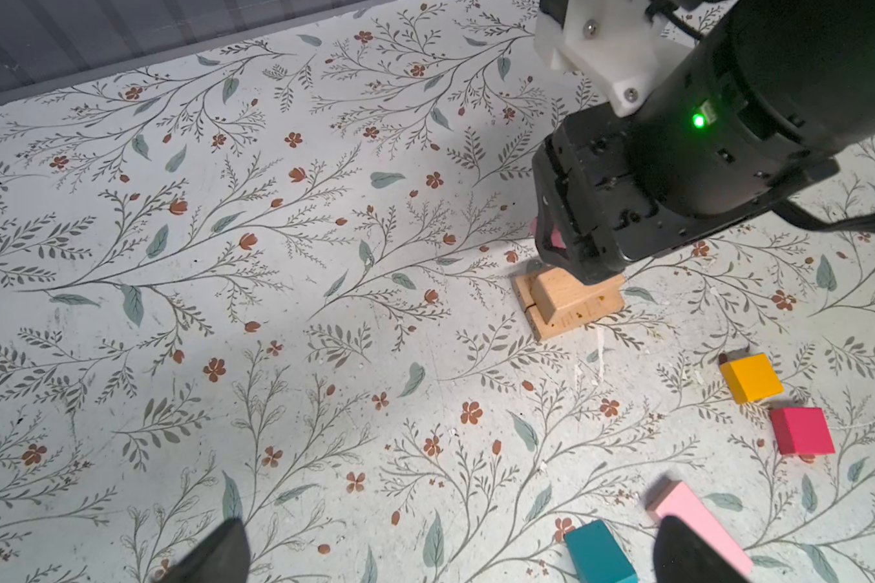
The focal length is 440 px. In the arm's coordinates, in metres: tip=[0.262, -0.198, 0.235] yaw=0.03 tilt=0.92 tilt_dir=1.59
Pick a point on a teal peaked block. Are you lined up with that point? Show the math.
Teal peaked block: at (602, 572)
Going straight down, the gripper lands at: (444, 529)
Gap right in the picture ≈ 0.097 m
Gap up in the picture ≈ -0.023 m
Picture right, in the arm's axes = (cos(yaw), sin(yaw)) = (cos(0.03), sin(0.03)) = (1.000, 0.030)
Picture up, in the arm's axes = (-sin(yaw), cos(yaw)) = (-0.030, 1.000)
Move = gap right · picture right + gap up · picture up = 0.097 · (1.000, 0.030) + (-0.023) · (-0.030, 1.000) = (0.098, -0.020) m
Goal = tip + move = (0.262, -0.198) + (0.098, -0.020) = (0.360, -0.218) m
Distance to move = √(0.098² + (-0.020)²) = 0.100 m
Lined up (within 0.02 m)? 0.100 ≥ 0.02, so no
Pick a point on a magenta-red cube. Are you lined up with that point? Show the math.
Magenta-red cube: at (802, 429)
Going straight down, the gripper lands at: (444, 529)
Gap right in the picture ≈ 0.257 m
Gap up in the picture ≈ 0.056 m
Picture right, in the arm's axes = (cos(yaw), sin(yaw)) = (cos(0.03), sin(0.03)) = (1.000, 0.030)
Picture up, in the arm's axes = (-sin(yaw), cos(yaw)) = (-0.030, 1.000)
Move = gap right · picture right + gap up · picture up = 0.257 · (1.000, 0.030) + 0.056 · (-0.030, 1.000) = (0.255, 0.064) m
Goal = tip + move = (0.262, -0.198) + (0.255, 0.064) = (0.517, -0.134) m
Distance to move = √(0.255² + 0.064²) = 0.263 m
Lined up (within 0.02 m)? 0.263 ≥ 0.02, so no
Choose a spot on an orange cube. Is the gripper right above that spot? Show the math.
Orange cube: at (751, 376)
Going straight down, the gripper lands at: (444, 529)
Gap right in the picture ≈ 0.230 m
Gap up in the picture ≈ 0.093 m
Picture right, in the arm's axes = (cos(yaw), sin(yaw)) = (cos(0.03), sin(0.03)) = (1.000, 0.030)
Picture up, in the arm's axes = (-sin(yaw), cos(yaw)) = (-0.030, 1.000)
Move = gap right · picture right + gap up · picture up = 0.230 · (1.000, 0.030) + 0.093 · (-0.030, 1.000) = (0.227, 0.100) m
Goal = tip + move = (0.262, -0.198) + (0.227, 0.100) = (0.489, -0.098) m
Distance to move = √(0.227² + 0.100²) = 0.248 m
Lined up (within 0.02 m)? 0.248 ≥ 0.02, so no
